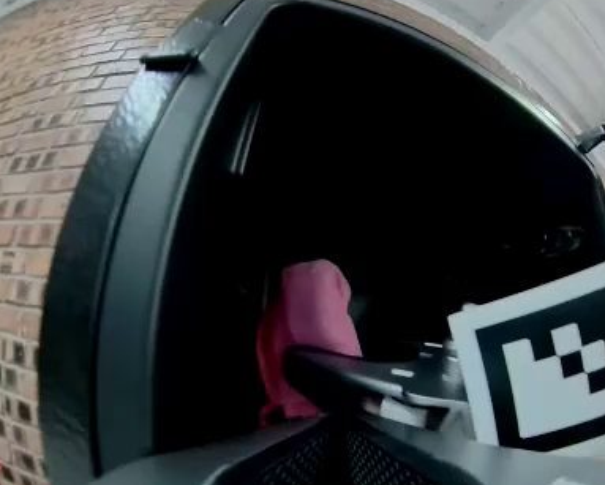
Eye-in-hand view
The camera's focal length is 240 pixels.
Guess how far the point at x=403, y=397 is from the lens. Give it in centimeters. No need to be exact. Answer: About 9cm.
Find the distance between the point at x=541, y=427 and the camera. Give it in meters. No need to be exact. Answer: About 0.04m.
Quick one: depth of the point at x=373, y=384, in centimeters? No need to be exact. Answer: About 10cm.
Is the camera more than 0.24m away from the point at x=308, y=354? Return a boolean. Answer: False
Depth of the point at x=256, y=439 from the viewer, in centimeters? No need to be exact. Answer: About 6cm.
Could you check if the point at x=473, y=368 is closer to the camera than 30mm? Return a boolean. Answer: False
